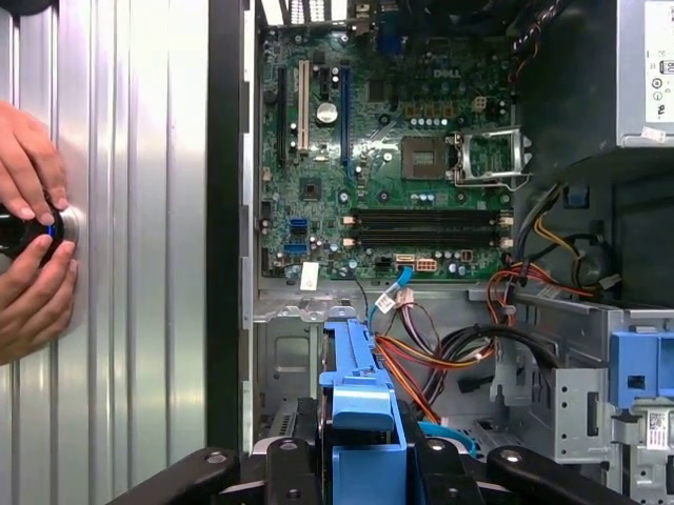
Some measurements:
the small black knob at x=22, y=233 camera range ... 37.8 cm
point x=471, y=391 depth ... 42.0 cm
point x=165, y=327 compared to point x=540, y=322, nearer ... point x=540, y=322
